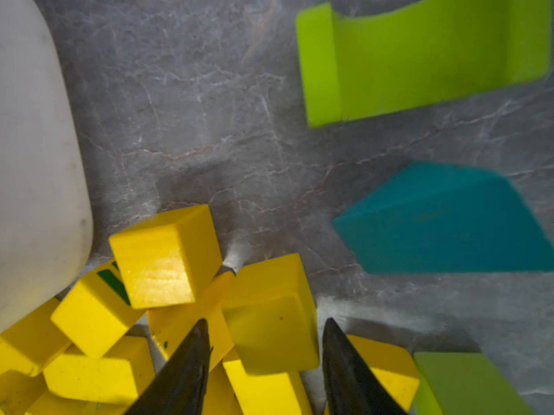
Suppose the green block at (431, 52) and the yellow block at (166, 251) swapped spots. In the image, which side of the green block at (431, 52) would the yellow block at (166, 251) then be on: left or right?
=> Right.
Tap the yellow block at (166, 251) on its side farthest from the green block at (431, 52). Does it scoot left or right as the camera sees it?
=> Right.
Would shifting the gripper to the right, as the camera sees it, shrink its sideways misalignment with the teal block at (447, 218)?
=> Yes.
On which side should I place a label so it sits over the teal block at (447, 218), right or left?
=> Right.
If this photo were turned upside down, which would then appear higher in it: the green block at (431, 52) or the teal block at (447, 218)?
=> The teal block.
